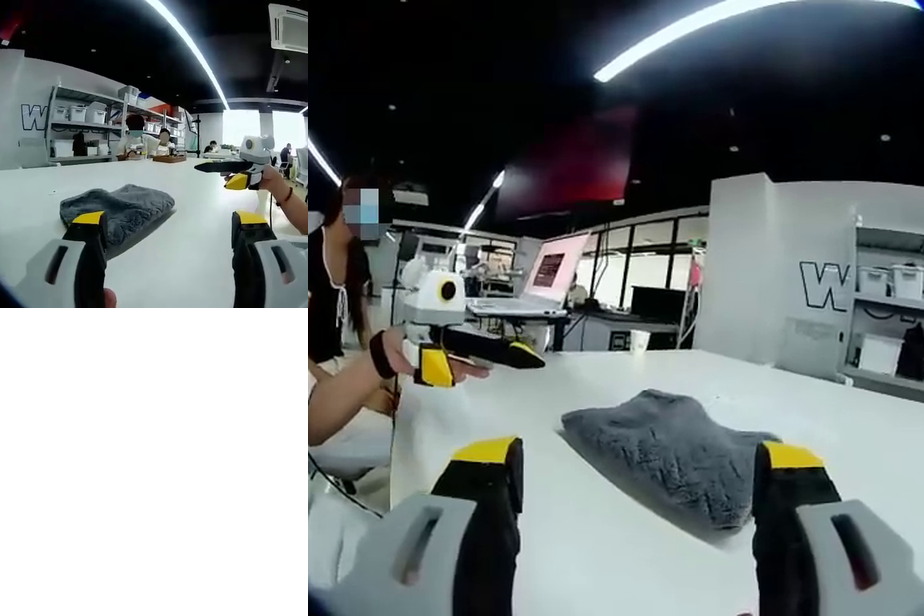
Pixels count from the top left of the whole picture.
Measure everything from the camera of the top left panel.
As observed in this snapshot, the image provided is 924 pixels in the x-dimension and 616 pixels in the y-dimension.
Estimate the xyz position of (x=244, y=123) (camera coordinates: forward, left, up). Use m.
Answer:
(4.696, -3.766, 1.306)

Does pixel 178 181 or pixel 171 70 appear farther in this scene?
pixel 171 70

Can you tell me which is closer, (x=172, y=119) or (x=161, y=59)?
(x=161, y=59)

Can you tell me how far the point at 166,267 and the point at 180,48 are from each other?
3017mm

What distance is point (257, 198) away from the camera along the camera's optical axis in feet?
1.194

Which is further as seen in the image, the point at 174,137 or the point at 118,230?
the point at 174,137

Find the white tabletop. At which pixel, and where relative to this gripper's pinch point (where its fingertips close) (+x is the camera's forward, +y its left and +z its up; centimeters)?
(192, 244), offset (7.3, -5.3, -11.2)

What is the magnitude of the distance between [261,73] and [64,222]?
4.279 metres

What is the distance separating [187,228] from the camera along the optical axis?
0.825 feet

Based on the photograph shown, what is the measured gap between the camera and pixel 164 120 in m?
3.829

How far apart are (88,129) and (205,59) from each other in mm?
2722

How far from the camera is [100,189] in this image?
0.969 feet

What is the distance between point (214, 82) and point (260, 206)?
10.800 feet

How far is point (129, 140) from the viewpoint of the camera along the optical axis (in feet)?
5.488

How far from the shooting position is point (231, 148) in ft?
10.965

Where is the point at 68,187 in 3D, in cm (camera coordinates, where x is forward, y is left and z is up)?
(44.9, 34.0, -13.1)

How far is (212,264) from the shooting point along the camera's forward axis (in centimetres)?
13.9

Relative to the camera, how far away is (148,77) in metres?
3.294
